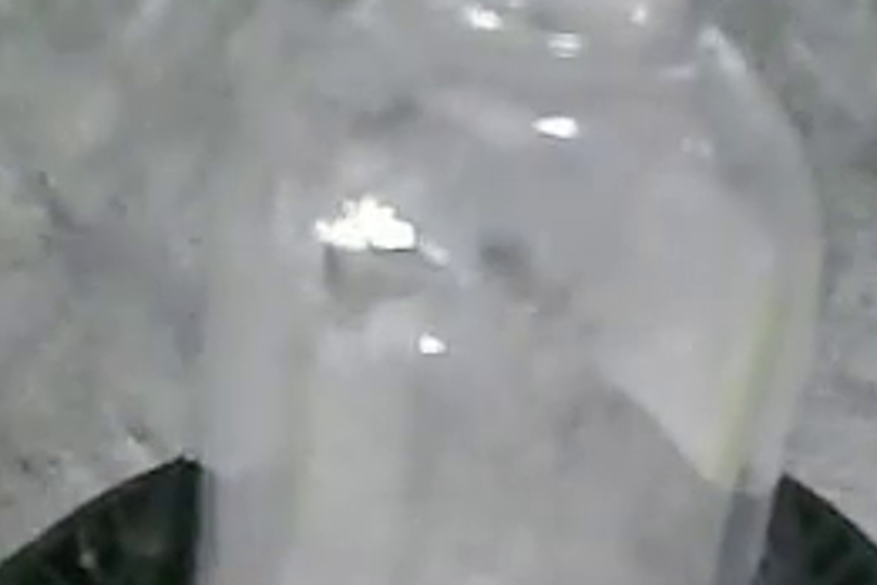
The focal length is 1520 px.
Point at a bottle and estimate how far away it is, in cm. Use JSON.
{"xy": [515, 220], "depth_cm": 13.2}
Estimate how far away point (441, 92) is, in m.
0.129
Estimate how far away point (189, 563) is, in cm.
12.3
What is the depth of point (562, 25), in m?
0.128
